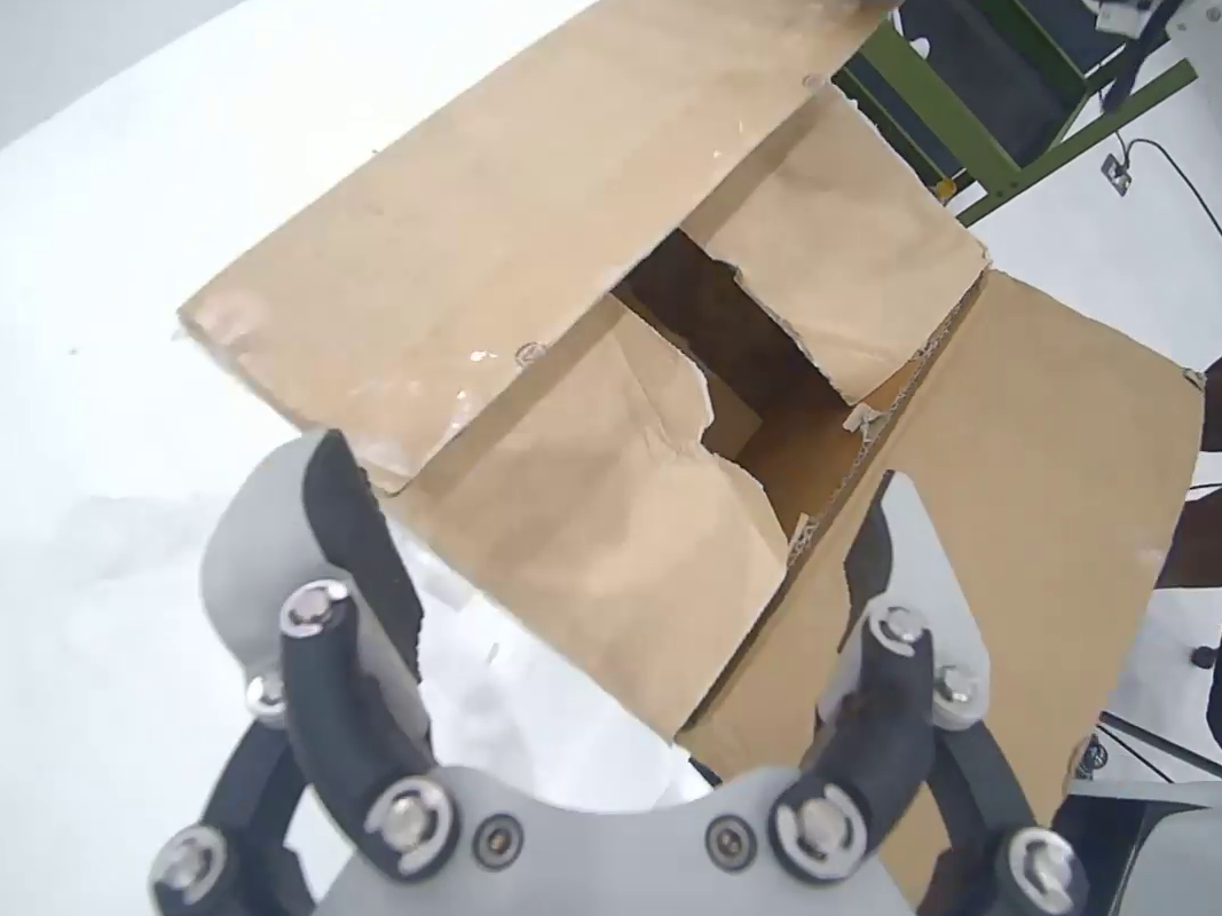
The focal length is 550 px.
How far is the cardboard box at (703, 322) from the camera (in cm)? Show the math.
Physical size ≈ 36.1 cm
Opposite edges: (455, 99), (1109, 688)
Size in the image = √((1109 − 455)² + (688 − 99)²) = 880 px
Depth = focal length × physical size / size in the image = 550 × 36.1 / 880 = 22.6 cm
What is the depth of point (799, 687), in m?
0.213
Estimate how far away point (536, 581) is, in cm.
19.8
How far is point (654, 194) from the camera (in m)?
0.204
